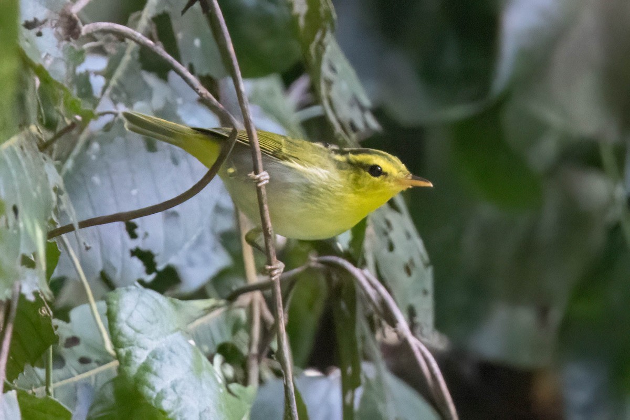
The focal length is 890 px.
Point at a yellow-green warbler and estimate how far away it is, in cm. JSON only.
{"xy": [294, 177], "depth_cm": 28.5}
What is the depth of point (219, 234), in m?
0.321
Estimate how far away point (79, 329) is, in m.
0.286
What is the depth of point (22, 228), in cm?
20.1
